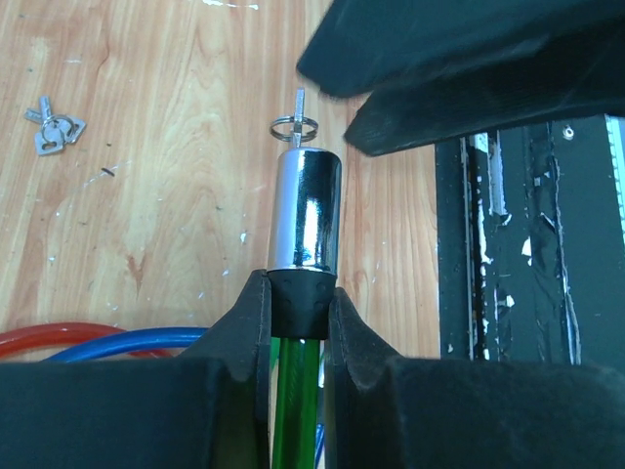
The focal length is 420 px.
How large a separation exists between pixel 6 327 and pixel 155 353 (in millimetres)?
91

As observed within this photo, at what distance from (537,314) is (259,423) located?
0.290 m

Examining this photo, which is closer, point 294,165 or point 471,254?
point 294,165

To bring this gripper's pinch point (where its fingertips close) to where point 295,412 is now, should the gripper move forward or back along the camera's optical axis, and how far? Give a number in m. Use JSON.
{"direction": "back", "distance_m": 0.038}

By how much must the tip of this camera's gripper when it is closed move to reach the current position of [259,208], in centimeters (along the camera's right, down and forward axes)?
(-3.4, -3.8, 14.0)

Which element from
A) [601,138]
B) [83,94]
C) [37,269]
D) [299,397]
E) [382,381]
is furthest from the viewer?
[601,138]

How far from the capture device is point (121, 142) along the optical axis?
0.942 feet

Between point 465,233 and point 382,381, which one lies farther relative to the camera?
point 465,233

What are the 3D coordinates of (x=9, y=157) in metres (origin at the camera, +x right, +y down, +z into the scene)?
(-0.200, -0.050, 0.273)

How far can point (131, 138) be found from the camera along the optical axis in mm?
289

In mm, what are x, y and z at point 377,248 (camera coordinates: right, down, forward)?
(45, 10, 294)

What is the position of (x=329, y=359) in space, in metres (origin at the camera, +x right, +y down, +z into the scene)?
(0.003, 0.025, 0.086)

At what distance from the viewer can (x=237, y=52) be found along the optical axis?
0.320 m

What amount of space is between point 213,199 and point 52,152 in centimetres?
11.1

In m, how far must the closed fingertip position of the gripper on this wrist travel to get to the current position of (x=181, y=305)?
0.143

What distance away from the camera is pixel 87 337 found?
24.4 cm

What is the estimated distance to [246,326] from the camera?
0.329ft

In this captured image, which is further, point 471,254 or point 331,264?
point 471,254

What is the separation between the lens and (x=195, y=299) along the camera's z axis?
26.7 centimetres

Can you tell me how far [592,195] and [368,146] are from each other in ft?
0.904

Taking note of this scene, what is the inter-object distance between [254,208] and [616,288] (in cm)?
27.2

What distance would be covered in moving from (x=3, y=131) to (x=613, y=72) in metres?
0.332

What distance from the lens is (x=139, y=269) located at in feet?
0.876

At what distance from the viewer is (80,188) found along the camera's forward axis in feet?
0.902

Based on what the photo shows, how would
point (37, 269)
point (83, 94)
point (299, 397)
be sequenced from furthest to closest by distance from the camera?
point (83, 94) → point (37, 269) → point (299, 397)

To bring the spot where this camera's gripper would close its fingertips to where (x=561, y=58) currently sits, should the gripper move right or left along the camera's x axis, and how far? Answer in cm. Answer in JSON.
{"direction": "right", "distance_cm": 7.1}

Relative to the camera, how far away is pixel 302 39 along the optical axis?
13.04 inches
